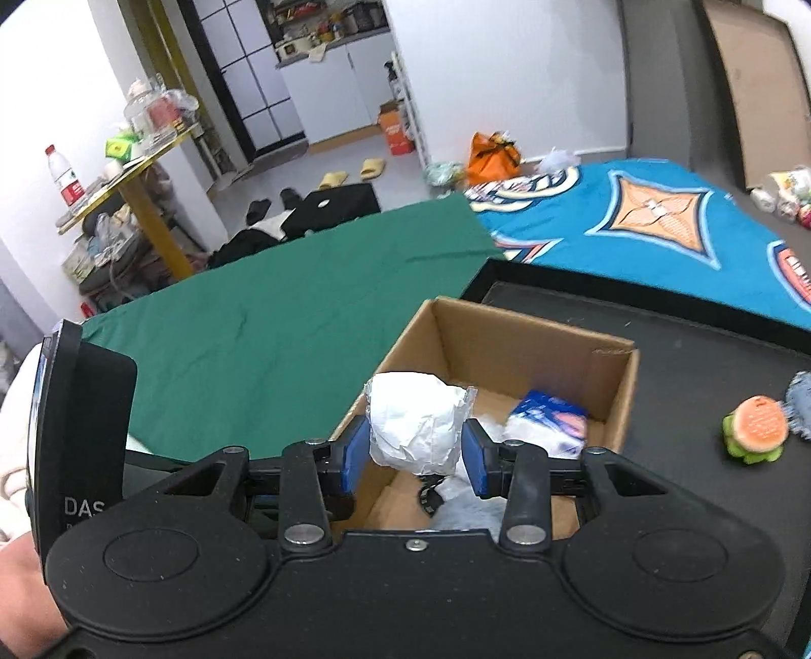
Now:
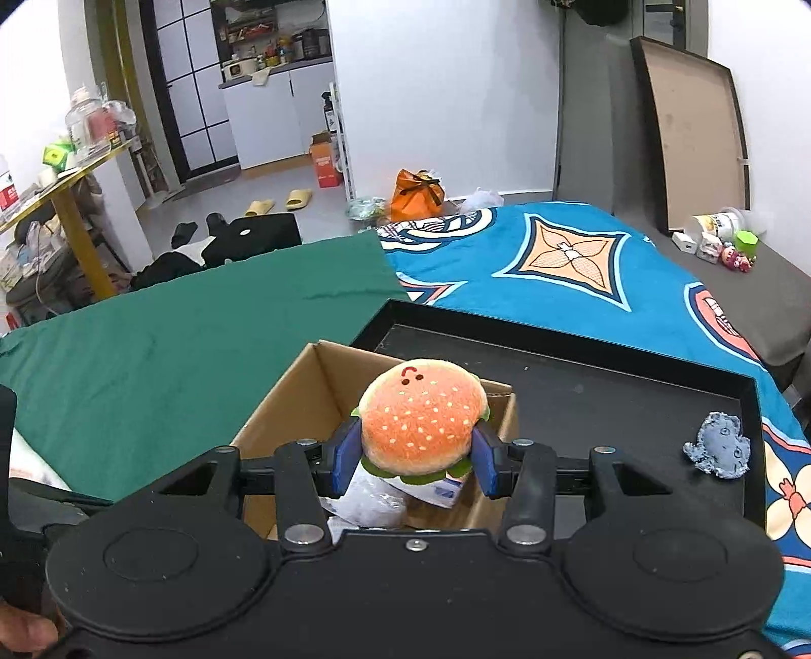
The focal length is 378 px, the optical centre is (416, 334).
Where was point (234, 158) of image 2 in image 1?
[301, 134]
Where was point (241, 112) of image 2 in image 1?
[302, 89]
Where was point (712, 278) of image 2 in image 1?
[792, 236]
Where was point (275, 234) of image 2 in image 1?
[354, 204]
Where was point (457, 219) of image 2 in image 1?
[544, 179]
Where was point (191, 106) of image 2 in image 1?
[249, 88]
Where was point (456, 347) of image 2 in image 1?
[558, 303]
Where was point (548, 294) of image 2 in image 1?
[641, 251]
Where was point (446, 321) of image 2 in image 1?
[547, 278]
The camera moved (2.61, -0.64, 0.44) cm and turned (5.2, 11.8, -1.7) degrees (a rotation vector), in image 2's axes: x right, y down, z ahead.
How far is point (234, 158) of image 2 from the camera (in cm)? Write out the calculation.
In image 1: (301, 134)
Lens distortion: too large to triangulate
Depth ≈ 259.1 cm
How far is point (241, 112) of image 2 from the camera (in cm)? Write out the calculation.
In image 1: (302, 89)
Lens distortion: too large to triangulate
Depth ≈ 200.7 cm
